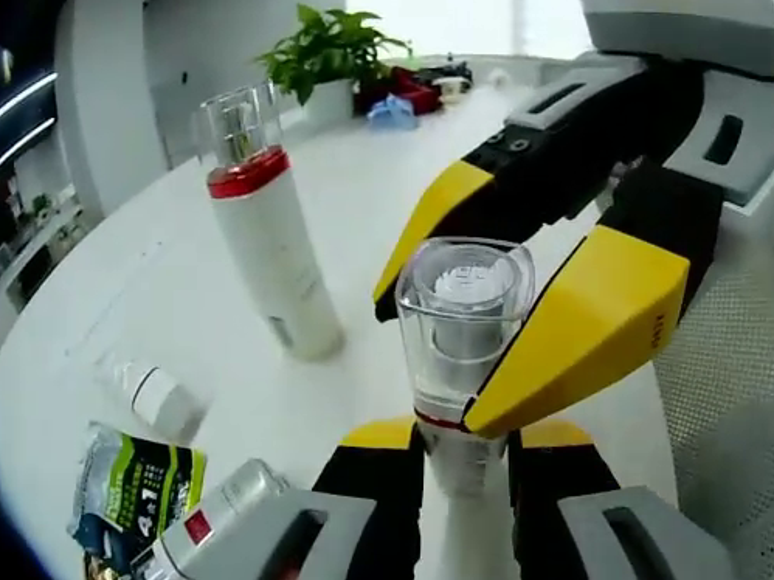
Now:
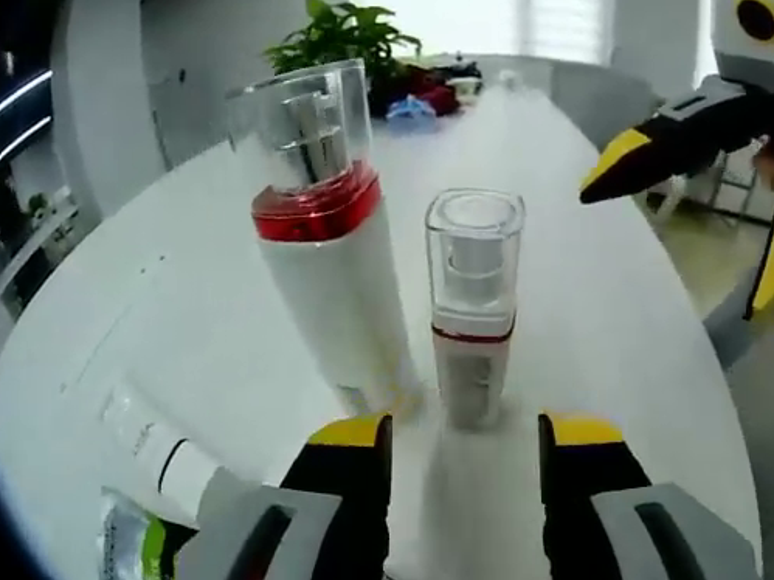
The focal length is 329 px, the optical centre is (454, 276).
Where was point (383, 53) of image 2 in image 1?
[370, 56]
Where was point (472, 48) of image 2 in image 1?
[463, 50]
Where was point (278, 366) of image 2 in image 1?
[242, 320]
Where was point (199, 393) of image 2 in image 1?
[179, 343]
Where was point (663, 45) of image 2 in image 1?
hidden
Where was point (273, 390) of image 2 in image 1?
[236, 337]
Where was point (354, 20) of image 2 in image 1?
[340, 26]
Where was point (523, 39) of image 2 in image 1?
[516, 39]
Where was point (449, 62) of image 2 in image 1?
[440, 63]
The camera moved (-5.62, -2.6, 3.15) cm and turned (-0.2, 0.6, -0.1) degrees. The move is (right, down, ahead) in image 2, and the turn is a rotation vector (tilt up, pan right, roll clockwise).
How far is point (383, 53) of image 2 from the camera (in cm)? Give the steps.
In image 1: (370, 56)
Lens distortion: too large to triangulate
Estimated depth ≈ 69.5 cm
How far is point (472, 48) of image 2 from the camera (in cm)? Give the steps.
In image 1: (463, 50)
Lens distortion: too large to triangulate
Estimated depth ≈ 169.3 cm
